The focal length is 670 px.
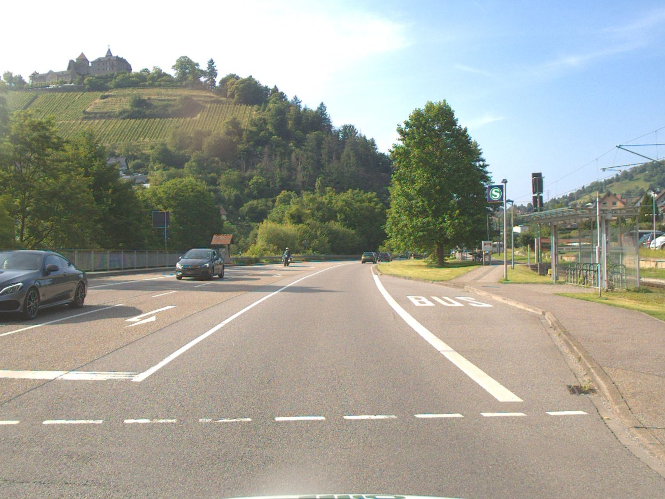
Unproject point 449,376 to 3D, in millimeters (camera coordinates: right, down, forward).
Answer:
(1471, 1527, 8496)

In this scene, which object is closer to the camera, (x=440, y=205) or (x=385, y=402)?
(x=385, y=402)

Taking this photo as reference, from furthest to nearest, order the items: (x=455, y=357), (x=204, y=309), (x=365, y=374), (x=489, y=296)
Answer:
1. (x=489, y=296)
2. (x=204, y=309)
3. (x=455, y=357)
4. (x=365, y=374)

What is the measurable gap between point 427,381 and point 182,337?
5.21m

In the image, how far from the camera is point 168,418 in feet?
20.4

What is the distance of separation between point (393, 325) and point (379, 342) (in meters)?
2.77

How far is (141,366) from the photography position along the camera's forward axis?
891 cm

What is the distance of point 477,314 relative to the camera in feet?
54.9

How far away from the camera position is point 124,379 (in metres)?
7.93

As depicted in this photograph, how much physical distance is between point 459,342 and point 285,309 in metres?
7.29

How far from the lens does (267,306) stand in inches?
730

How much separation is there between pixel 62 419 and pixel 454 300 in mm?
16888

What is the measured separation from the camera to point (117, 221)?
57019 mm

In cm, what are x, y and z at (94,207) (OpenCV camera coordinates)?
(-1811, -302, 5060)

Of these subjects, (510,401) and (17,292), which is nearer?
(510,401)

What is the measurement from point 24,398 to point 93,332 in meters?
5.67

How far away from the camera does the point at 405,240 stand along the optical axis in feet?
200

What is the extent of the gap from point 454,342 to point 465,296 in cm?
1291

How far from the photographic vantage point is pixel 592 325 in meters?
13.8

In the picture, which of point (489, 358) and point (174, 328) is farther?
point (174, 328)

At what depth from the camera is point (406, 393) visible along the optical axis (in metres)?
7.48

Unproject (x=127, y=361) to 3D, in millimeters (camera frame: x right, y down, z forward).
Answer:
(-2822, 1468, 9170)

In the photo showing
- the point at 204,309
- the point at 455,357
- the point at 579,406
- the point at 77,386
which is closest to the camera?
the point at 579,406
